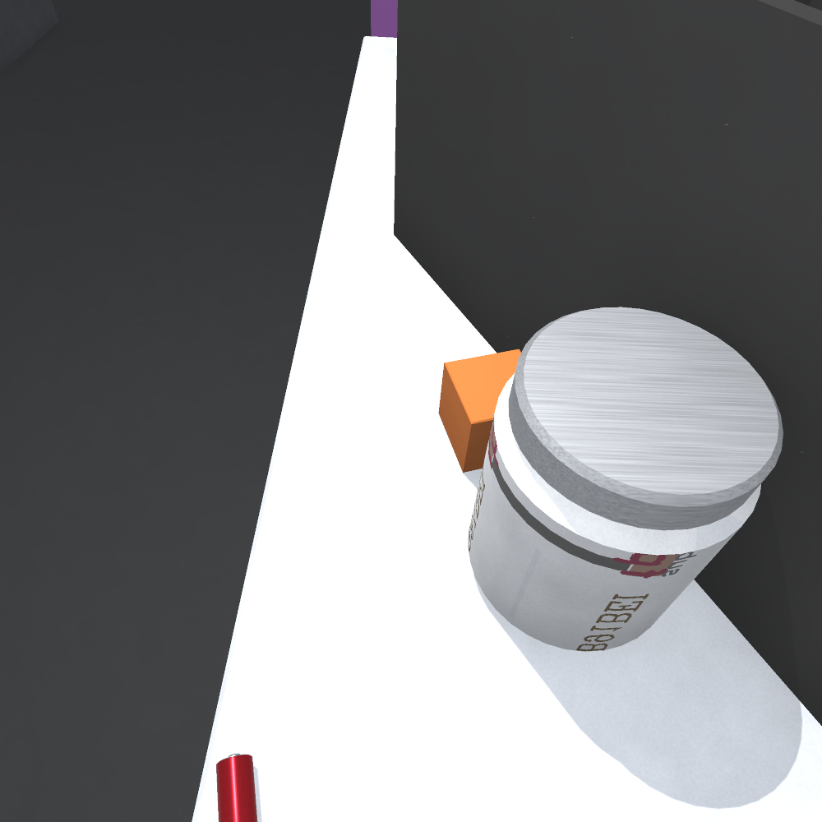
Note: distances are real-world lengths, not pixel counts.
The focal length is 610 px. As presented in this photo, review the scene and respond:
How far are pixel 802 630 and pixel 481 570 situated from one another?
102 millimetres

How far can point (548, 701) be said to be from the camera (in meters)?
0.202

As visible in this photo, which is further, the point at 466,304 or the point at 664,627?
the point at 466,304

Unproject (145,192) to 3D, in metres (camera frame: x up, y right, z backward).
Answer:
(0.667, -0.811, -1.872)

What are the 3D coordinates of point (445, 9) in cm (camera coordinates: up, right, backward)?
(16.1, 1.4, -24.6)

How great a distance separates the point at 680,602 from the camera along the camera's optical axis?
225mm

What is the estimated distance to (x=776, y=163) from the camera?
0.491ft

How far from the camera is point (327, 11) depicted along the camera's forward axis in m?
2.940

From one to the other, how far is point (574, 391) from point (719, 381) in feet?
0.133

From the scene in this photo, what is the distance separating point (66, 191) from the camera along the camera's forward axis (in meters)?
1.859

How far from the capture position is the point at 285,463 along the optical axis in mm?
259

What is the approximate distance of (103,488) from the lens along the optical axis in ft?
3.921

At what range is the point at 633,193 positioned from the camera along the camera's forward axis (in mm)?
193

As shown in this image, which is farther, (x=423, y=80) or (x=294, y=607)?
(x=423, y=80)

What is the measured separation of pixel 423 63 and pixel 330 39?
288.3 cm

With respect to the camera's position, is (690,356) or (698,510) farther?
(690,356)

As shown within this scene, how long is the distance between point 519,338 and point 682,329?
109 millimetres
